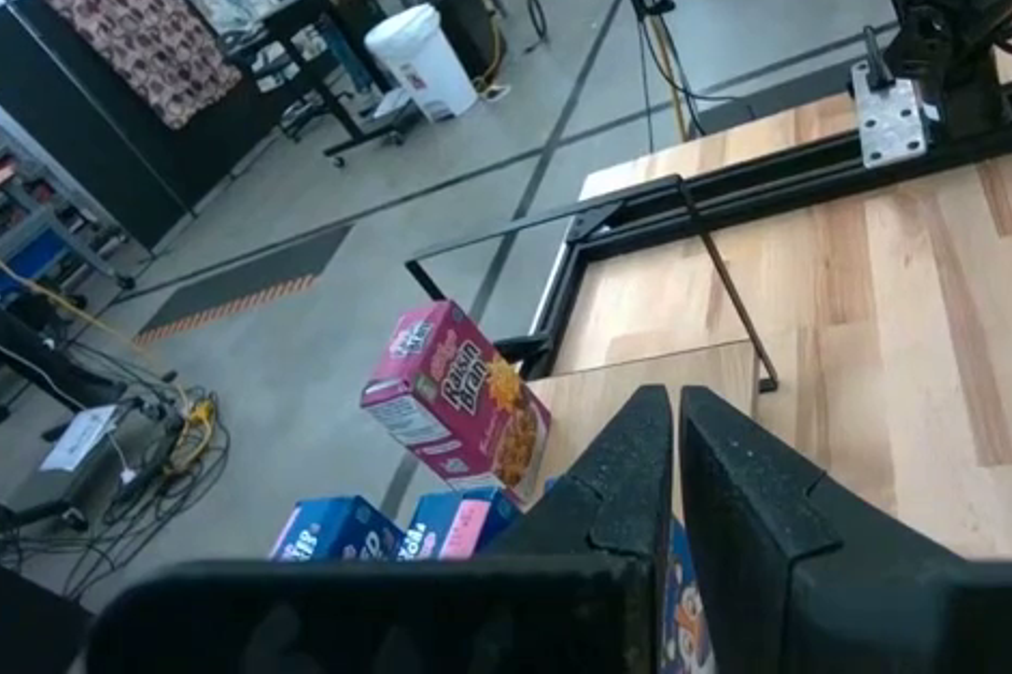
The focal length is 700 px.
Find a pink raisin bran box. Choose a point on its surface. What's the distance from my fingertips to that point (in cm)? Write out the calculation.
Where the fingertips would meet: at (675, 414), depth ≈ 11.0 cm
Pink raisin bran box: at (448, 397), depth ≈ 40.5 cm
Ahead = object depth − fingertip depth = 40.5 − 11.0 = 29.5 cm
Right of the fingertips ≈ -10.4 cm
Down from the fingertips ≈ 4.1 cm
Total distance = √(ahead² + right² + down²) = √(29.5² + (-10.4)² + 4.1²) = 31.5 cm
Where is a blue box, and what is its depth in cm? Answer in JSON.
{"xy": [339, 530], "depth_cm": 31.8}
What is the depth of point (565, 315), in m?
0.651
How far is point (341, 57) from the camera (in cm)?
451.2
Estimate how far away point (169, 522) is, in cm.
234.2
